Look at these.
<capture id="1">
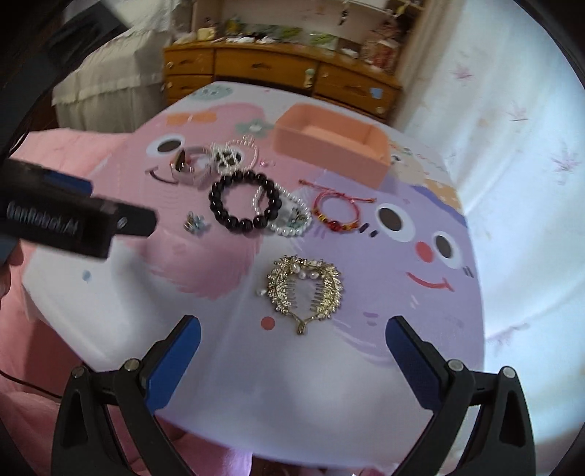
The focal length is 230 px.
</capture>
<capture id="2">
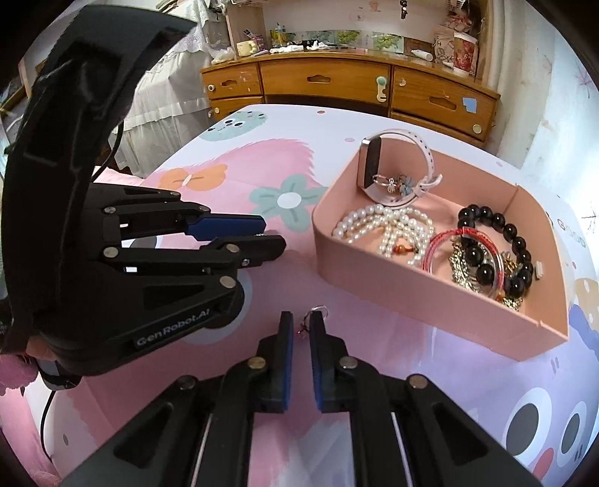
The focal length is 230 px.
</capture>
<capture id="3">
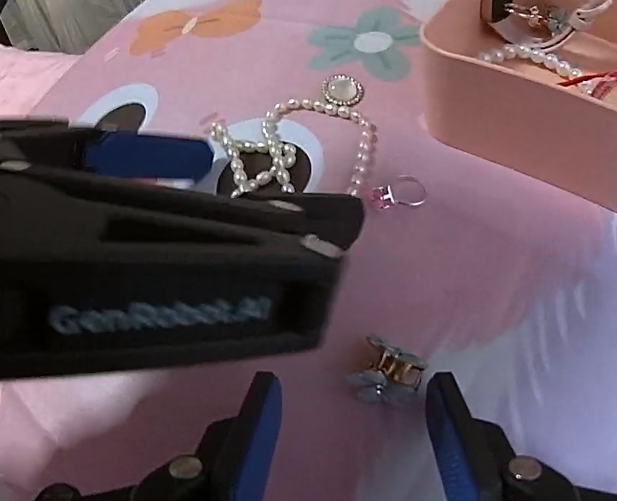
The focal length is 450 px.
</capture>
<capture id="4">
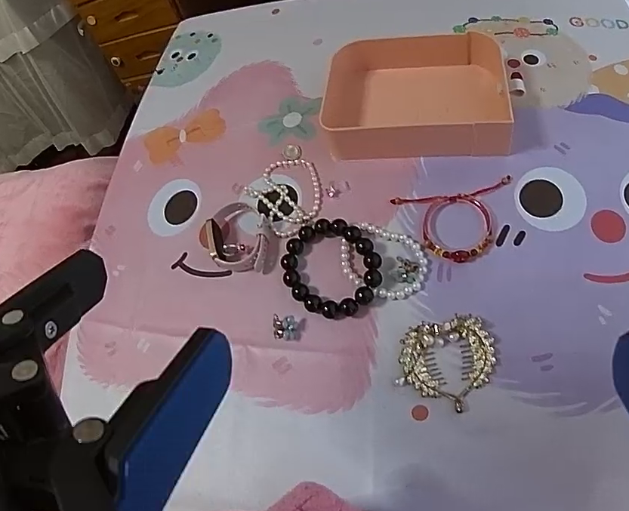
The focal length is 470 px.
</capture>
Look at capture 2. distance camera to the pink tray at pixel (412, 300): 11.2 centimetres.
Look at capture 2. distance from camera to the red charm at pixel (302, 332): 12.9 centimetres.
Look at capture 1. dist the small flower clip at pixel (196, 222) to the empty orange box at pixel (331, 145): 20.0 centimetres.
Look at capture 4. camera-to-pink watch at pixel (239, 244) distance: 43.4 centimetres.
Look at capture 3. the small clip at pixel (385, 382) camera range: 12.6 centimetres.
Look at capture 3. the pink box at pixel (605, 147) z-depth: 12.2 centimetres.
